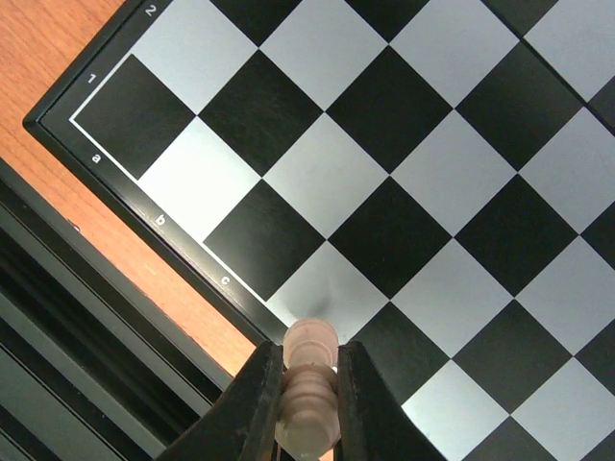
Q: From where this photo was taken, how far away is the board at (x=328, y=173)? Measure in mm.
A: 132 millimetres.
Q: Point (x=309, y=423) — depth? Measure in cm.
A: I'd say 7.3 centimetres.
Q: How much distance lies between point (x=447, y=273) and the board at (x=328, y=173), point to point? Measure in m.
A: 0.055 metres or so.
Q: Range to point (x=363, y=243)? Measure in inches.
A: Its depth is about 5.3 inches.
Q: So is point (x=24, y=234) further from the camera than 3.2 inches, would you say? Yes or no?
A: Yes
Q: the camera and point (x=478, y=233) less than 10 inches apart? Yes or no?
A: Yes
